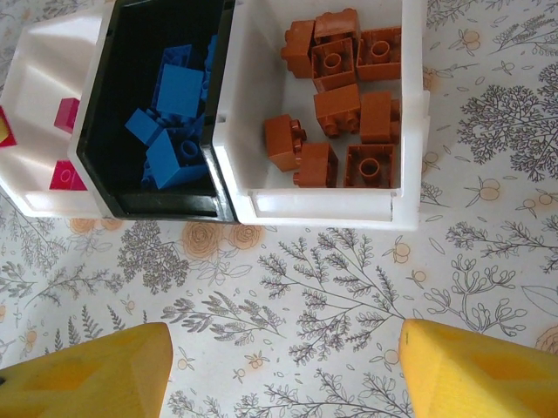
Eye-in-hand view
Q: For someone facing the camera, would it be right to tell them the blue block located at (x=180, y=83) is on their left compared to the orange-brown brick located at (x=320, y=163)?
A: no
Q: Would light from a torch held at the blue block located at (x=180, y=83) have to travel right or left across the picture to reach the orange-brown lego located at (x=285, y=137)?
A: right
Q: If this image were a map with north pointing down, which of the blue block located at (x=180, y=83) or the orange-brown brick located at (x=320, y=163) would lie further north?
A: the orange-brown brick
